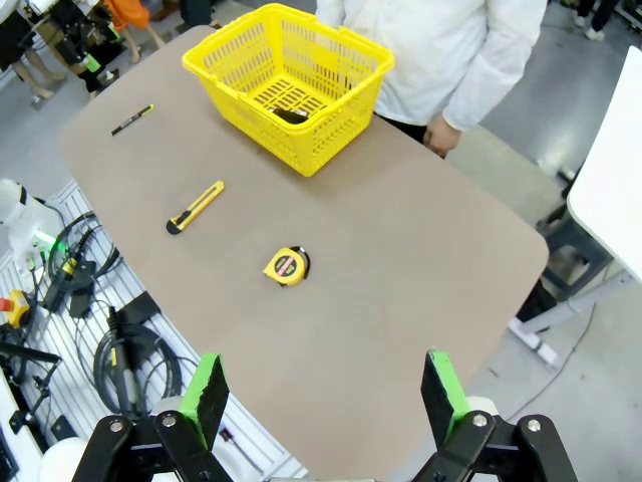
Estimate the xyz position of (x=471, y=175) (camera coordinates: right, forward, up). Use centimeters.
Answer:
(79.3, 178.3, 39.5)

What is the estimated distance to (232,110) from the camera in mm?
671

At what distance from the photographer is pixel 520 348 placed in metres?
1.429

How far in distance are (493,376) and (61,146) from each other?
1.792 metres

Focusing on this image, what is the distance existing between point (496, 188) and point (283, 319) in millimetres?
1573

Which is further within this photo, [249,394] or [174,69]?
[174,69]

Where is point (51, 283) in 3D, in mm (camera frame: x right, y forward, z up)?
(-703, 767, -87)

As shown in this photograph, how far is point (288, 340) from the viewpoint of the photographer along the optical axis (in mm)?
584

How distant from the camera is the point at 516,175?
1.772 m

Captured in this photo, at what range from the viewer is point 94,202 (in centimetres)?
72.4

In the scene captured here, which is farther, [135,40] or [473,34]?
[135,40]

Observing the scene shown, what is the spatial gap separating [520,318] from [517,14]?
1354 mm

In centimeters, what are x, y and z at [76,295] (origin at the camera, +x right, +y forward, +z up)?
(-61.8, 77.5, -11.4)

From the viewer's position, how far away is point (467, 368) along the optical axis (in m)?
0.546

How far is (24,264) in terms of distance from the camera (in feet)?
2.544

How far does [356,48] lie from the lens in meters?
0.608

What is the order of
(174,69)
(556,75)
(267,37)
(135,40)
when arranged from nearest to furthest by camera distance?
1. (267,37)
2. (174,69)
3. (556,75)
4. (135,40)

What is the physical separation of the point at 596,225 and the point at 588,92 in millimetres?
2231

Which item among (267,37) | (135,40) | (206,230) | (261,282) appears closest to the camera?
(261,282)

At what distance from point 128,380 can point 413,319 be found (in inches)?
23.02

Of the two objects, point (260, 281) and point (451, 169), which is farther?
point (451, 169)

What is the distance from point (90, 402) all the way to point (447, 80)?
3.533 ft

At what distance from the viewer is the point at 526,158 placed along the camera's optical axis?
181.1cm
